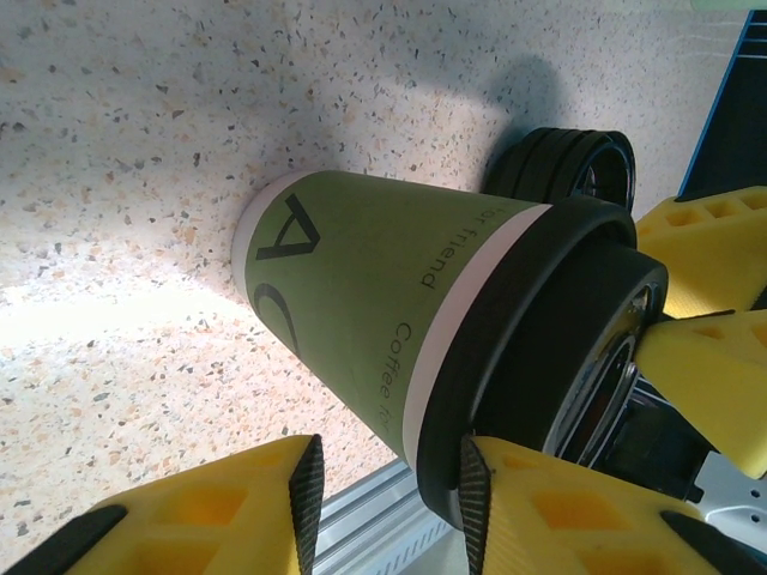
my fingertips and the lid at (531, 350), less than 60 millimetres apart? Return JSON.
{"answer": true}
